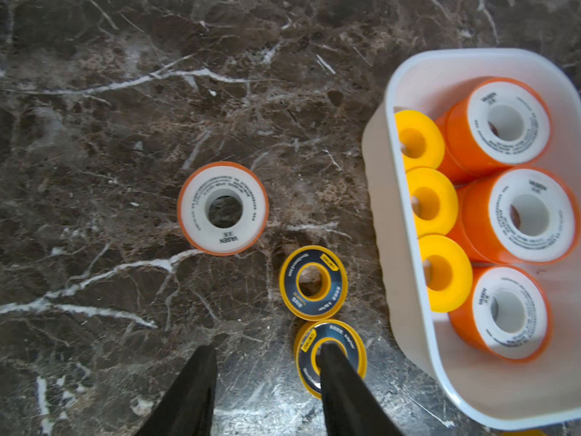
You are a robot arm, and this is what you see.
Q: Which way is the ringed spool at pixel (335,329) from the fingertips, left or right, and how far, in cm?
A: right: 5.5
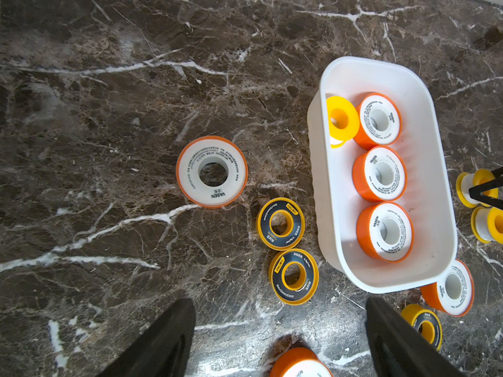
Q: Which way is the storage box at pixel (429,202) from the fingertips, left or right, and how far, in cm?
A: right: 19.3
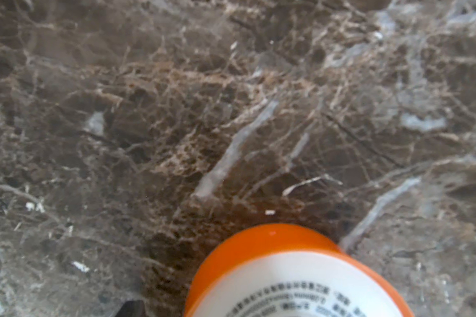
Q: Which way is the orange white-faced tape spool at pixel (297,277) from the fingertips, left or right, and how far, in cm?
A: right: 2.5
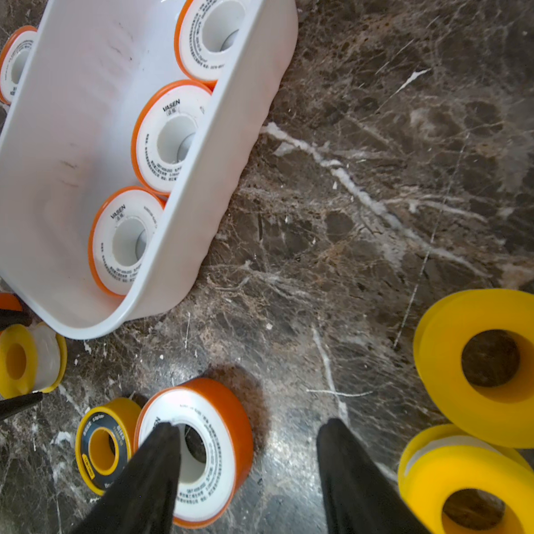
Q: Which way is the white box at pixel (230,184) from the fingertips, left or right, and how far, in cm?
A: left: 1.3
